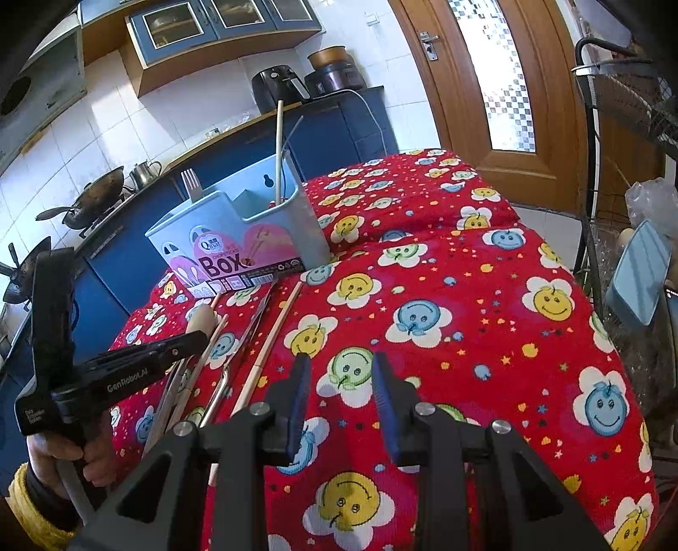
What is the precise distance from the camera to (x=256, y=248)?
0.233 metres

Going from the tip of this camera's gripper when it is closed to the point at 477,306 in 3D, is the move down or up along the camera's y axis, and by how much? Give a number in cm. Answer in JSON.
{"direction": "up", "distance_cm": 2.9}

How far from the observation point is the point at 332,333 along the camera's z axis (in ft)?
0.557

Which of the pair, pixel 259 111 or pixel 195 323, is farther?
pixel 259 111

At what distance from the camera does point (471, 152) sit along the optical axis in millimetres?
1144

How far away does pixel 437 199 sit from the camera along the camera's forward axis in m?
0.256

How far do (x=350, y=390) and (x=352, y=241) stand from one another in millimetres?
182

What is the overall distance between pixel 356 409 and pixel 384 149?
1.518 metres

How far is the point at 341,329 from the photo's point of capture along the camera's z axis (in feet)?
0.556

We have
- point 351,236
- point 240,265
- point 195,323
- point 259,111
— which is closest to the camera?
point 195,323

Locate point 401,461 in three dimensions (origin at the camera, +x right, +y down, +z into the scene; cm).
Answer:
(1.8, 5.0, 6.5)

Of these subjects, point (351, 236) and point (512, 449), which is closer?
point (512, 449)

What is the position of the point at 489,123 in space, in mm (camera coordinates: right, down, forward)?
(772, -883, 960)

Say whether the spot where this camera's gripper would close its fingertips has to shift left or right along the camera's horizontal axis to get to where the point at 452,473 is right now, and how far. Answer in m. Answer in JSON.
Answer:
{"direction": "right", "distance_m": 0.028}

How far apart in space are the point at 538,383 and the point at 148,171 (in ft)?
4.426

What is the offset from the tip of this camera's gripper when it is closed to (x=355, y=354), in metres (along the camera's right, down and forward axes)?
(0.008, -0.001, 0.020)

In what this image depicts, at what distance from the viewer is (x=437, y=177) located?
30.8 cm

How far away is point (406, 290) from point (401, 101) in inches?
59.53

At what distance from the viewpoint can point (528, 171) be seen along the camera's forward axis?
0.980 meters

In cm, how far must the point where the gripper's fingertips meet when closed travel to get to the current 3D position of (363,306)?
5.9

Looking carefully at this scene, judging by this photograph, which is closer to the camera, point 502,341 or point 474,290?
point 502,341

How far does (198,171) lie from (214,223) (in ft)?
2.231

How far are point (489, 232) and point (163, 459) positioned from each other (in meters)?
0.241

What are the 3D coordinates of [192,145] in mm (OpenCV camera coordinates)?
(-756, -766, 1017)

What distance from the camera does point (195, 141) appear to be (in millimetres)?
1022

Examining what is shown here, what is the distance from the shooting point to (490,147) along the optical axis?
3.439ft

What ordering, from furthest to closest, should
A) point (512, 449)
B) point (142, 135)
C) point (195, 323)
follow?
point (142, 135), point (195, 323), point (512, 449)
